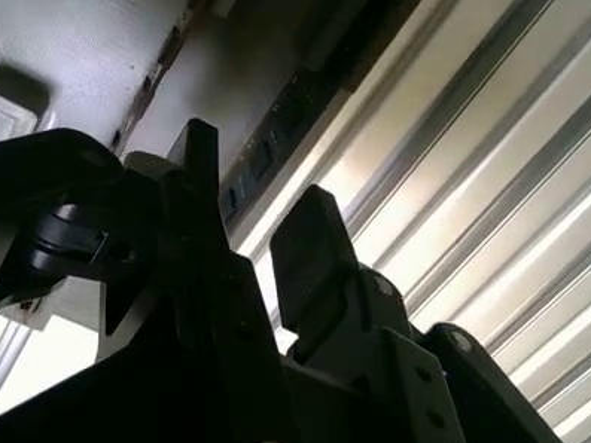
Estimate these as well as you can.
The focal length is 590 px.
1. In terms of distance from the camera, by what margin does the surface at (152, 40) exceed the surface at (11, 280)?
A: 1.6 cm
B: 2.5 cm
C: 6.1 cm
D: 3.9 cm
C
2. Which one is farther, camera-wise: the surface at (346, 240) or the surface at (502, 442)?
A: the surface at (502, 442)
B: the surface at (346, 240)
B
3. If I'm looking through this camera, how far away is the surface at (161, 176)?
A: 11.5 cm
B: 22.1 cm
A
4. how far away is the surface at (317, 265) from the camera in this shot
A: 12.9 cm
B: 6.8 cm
A
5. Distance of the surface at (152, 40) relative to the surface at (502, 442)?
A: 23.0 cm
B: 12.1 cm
B
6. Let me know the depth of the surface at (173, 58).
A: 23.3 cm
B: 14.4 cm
B
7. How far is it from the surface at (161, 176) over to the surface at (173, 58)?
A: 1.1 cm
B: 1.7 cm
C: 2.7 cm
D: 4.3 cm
D
